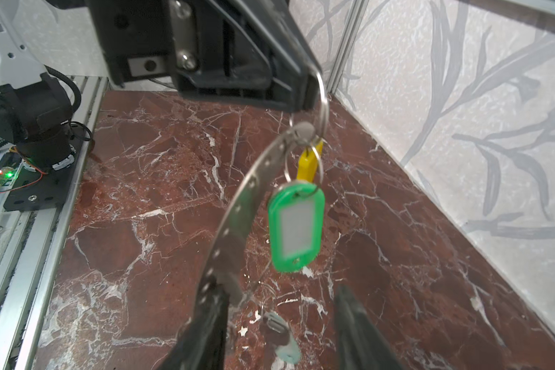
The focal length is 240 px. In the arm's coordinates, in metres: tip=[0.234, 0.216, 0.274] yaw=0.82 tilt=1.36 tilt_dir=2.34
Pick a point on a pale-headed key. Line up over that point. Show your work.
Pale-headed key: pixel (287, 347)
Spot straight below the gripper: below the picture
Error right in the picture ≈ 0.068 m
Error up in the picture ≈ 0.055 m
Picture right, in the arm's axes = (cos(yaw), sin(yaw)) = (cos(0.82), sin(0.82)) = (0.682, 0.731)
Picture up, in the arm's axes = (-sin(yaw), cos(yaw)) = (-0.731, 0.682)
Move = error right * picture right + error up * picture up = 0.068 * (0.682, 0.731) + 0.055 * (-0.731, 0.682) = (0.006, 0.087) m
Goal = tip + move = (0.234, 0.216) + (0.006, 0.087) = (0.240, 0.303) m
Distance to move = sqrt(0.006^2 + 0.087^2) = 0.087 m
Lined up before the move (within 0.02 m)? 0.087 >= 0.02, so no
